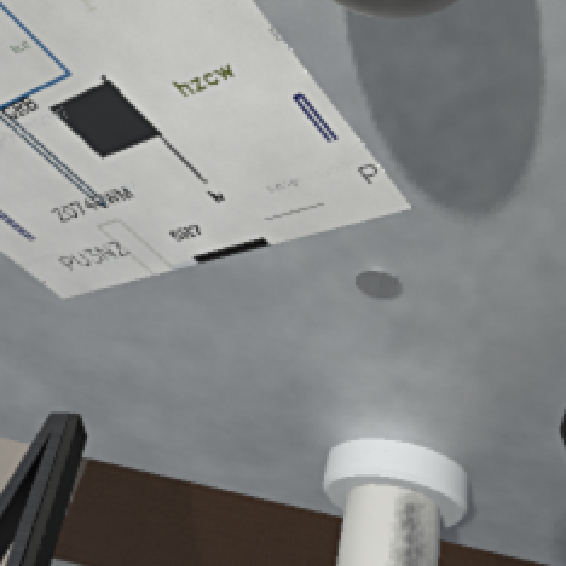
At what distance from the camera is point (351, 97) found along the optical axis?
238 mm

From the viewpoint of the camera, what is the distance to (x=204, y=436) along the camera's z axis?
1.693 ft

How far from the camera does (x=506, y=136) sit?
23.7 cm

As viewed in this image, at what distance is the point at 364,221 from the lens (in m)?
0.292

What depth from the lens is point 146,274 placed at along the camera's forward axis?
362mm

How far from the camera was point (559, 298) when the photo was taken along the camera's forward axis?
30.6 centimetres

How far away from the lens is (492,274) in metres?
0.302

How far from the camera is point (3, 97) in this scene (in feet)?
0.911
